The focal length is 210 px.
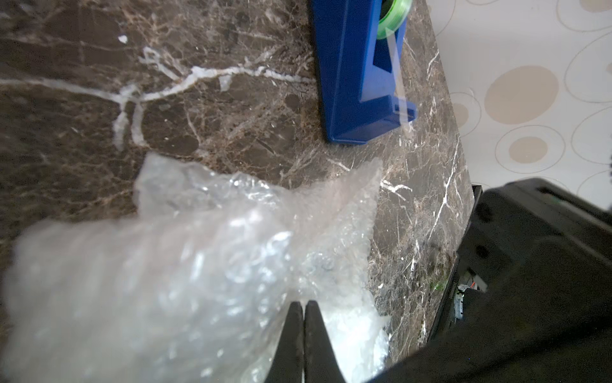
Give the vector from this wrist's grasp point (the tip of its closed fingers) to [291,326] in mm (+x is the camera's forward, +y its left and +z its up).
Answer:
(-17, 5, 5)

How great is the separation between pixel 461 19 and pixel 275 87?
48.9cm

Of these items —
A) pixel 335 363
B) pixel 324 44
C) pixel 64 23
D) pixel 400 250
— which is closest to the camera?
pixel 335 363

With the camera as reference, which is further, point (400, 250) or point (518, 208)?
point (400, 250)

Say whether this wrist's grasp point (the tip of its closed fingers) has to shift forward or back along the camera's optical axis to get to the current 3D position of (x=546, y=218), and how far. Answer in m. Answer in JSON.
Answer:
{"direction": "back", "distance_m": 0.018}

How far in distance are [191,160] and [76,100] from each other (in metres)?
0.055

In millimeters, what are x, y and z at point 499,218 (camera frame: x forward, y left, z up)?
(90, -82, -11)

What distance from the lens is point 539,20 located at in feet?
1.219

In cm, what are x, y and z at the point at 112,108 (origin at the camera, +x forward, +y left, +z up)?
(11.1, 9.9, 4.1)

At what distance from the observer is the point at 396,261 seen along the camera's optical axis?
27.2cm

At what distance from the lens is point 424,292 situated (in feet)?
1.039

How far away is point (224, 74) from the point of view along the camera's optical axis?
0.150 metres

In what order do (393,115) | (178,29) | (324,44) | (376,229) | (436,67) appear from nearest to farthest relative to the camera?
(178,29), (393,115), (324,44), (376,229), (436,67)

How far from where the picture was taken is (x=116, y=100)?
4.43 inches

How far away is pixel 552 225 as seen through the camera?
0.074 m

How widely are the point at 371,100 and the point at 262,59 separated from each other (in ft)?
0.301

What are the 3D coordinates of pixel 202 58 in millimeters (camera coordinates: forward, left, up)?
(141, 67, 82)

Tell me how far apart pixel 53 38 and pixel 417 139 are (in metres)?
0.379

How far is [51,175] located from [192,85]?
0.266ft

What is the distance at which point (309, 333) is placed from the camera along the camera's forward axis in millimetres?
75

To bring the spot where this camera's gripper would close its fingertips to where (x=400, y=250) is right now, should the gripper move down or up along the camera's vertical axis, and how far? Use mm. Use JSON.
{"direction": "down", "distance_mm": 22}

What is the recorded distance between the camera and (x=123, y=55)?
11.6 centimetres

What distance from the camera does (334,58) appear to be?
185 millimetres

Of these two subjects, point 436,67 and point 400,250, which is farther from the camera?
point 436,67

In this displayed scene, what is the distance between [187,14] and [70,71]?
73mm

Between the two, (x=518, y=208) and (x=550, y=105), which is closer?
(x=518, y=208)

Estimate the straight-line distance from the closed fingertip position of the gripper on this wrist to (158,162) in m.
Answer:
0.109
